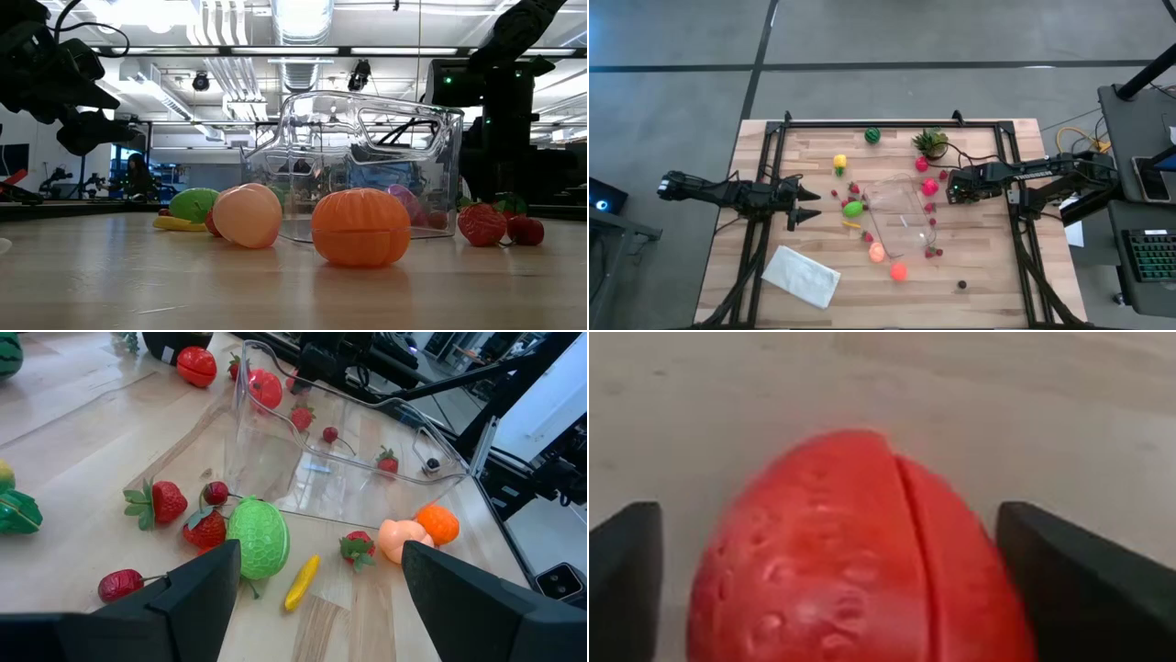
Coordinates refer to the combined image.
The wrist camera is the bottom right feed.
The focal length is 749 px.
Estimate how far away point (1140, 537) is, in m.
0.115
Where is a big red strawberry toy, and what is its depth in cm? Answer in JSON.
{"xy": [865, 605], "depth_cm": 8.0}
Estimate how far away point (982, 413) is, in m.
0.111
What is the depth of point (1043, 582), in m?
0.091
